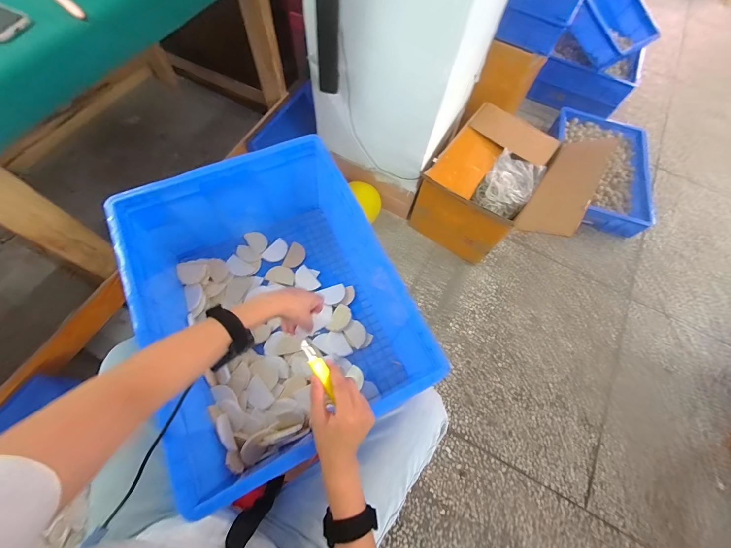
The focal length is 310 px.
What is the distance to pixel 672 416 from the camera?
41.93 inches

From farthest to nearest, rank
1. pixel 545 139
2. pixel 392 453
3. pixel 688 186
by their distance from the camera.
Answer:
pixel 688 186, pixel 545 139, pixel 392 453

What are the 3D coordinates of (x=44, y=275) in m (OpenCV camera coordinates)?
(-1.170, 0.004, 1.135)

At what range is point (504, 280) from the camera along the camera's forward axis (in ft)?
4.129

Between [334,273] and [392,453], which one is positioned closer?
[392,453]

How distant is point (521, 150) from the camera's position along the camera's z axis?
1.152 meters

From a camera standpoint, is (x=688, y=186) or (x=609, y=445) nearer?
(x=609, y=445)

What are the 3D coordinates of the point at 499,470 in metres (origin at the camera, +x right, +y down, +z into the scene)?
(0.424, 0.622, 0.988)

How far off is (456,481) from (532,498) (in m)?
0.240

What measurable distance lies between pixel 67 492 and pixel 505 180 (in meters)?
1.222

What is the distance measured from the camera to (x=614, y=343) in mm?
1168

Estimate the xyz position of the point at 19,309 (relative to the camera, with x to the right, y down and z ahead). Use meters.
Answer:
(-1.239, 0.126, 1.117)

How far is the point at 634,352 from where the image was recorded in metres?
1.154

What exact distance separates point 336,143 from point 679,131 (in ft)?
5.629

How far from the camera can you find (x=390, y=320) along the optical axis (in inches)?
27.43

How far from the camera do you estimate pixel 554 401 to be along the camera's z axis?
1071 mm

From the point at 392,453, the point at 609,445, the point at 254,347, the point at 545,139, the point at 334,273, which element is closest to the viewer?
the point at 392,453

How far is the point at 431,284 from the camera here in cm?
116.1

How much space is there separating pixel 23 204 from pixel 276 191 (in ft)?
1.719

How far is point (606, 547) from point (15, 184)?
1.738 meters

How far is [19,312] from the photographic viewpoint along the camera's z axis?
1.123 m

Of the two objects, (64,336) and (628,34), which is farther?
(628,34)

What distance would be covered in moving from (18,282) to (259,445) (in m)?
1.216
